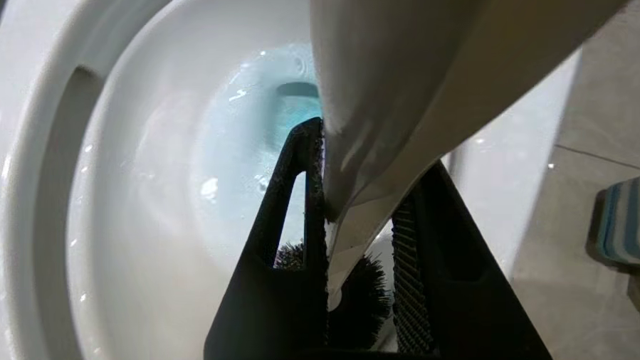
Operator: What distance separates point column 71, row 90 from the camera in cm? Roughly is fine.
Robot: 33 centimetres
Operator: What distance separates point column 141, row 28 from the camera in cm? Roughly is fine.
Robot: 37 centimetres
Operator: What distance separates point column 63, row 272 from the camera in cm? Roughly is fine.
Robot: 33 centimetres
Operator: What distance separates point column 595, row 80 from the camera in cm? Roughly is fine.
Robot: 69 centimetres
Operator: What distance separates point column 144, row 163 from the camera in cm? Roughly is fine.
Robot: 40 centimetres
